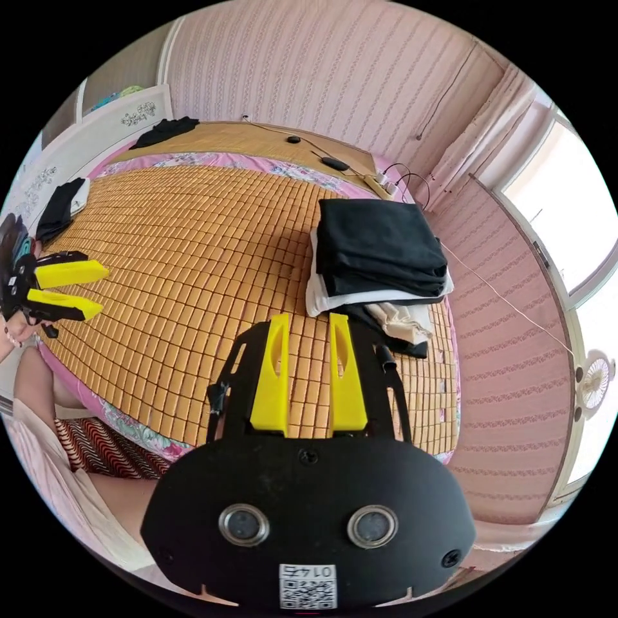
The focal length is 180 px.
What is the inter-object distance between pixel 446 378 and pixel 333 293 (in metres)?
0.425

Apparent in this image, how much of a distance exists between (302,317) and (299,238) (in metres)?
0.232

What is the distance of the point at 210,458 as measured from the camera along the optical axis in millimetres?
41

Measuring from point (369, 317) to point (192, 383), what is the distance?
35.9cm

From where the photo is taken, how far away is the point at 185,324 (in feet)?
1.002

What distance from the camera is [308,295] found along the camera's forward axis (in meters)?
0.356

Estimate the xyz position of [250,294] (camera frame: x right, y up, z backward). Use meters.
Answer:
(-0.127, 0.046, -0.365)

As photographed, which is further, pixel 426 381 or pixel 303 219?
pixel 303 219

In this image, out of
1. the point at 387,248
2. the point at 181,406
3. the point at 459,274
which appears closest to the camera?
the point at 181,406

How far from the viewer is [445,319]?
0.505 metres

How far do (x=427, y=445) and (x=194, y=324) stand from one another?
23.62 inches

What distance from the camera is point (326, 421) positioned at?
0.304 meters

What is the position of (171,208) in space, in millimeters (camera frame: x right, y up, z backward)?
(-439, 338, -410)

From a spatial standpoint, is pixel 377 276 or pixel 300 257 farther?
pixel 300 257

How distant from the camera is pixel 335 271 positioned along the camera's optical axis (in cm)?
32.7

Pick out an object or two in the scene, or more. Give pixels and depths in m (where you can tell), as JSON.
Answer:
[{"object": "headboard", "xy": [96, 129]}, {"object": "power strip", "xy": [383, 186], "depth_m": 0.728}, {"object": "black garment", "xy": [380, 245], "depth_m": 0.321}]

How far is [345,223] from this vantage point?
13.35 inches

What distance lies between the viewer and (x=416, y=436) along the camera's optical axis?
33.1 centimetres
